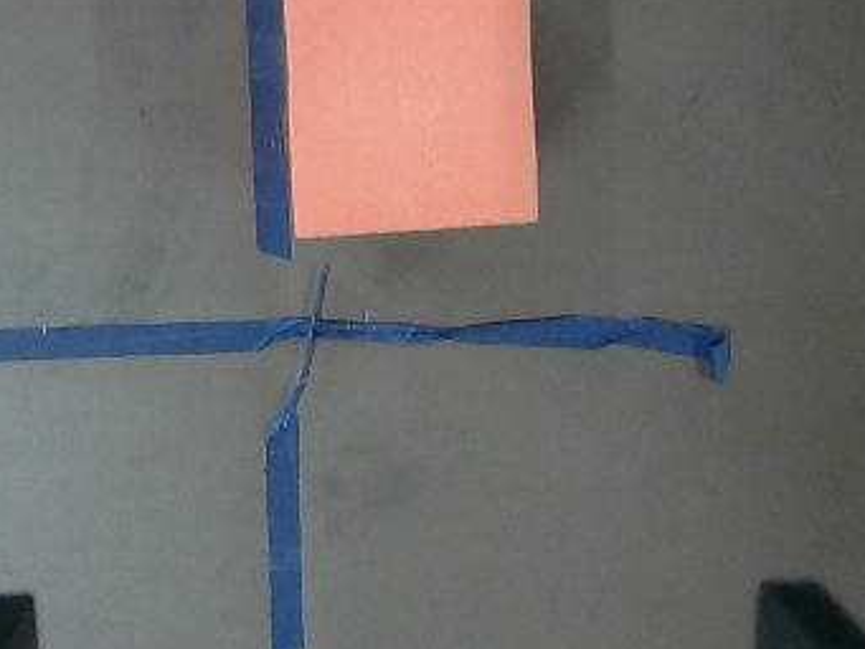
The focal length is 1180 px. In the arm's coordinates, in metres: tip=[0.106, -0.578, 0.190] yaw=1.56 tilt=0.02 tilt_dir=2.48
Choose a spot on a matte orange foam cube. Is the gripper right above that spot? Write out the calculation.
Matte orange foam cube: pixel (407, 62)
Going straight down, the gripper lands at: (340, 329)
Offset right in the image ≈ 0.015 m
Offset up in the image ≈ 0.077 m
Image right, in the arm's axes = (cos(yaw), sin(yaw)) = (cos(1.56), sin(1.56)) = (0.011, 1.000)
Image up, in the arm's axes = (-sin(yaw), cos(yaw)) = (-1.000, 0.011)
Move = offset right · image right + offset up · image up = 0.015 · (0.011, 1.000) + 0.077 · (-1.000, 0.011) = (-0.077, 0.016) m
Goal = tip + move = (0.106, -0.578) + (-0.077, 0.016) = (0.029, -0.562) m
Length of the move = √((-0.077)² + 0.016²) = 0.079 m
Lined up (within 0.02 m)? 0.079 ≥ 0.02, so no
